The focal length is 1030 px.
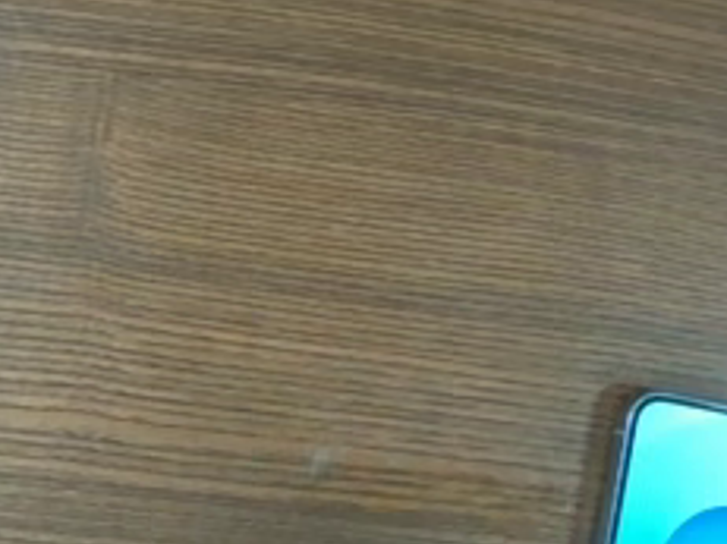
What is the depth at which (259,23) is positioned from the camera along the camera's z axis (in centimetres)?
26.8

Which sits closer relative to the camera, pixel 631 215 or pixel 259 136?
pixel 259 136

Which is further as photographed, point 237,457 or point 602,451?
point 602,451

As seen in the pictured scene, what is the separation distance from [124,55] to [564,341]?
0.140m

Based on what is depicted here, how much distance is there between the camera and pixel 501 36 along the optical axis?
0.284 m

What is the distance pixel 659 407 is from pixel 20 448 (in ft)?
0.553

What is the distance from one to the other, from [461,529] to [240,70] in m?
0.134

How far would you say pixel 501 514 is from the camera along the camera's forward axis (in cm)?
27.7

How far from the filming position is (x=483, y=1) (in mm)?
283

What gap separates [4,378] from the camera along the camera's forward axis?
247 millimetres

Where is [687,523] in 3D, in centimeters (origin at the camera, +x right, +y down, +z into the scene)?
(8.6, 6.8, 28.5)

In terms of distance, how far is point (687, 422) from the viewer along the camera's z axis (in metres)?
0.285

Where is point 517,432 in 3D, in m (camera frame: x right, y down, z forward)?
(0.040, 0.043, 0.279)

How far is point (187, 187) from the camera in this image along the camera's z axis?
0.261m

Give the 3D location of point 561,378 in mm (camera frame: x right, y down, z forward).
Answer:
(53, 29, 283)

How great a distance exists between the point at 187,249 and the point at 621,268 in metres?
0.119

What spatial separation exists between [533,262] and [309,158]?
0.220ft

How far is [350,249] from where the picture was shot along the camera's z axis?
27.1 cm

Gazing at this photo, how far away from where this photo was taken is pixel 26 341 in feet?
0.817

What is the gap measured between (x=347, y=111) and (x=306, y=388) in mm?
74

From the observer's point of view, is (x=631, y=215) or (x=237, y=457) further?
(x=631, y=215)
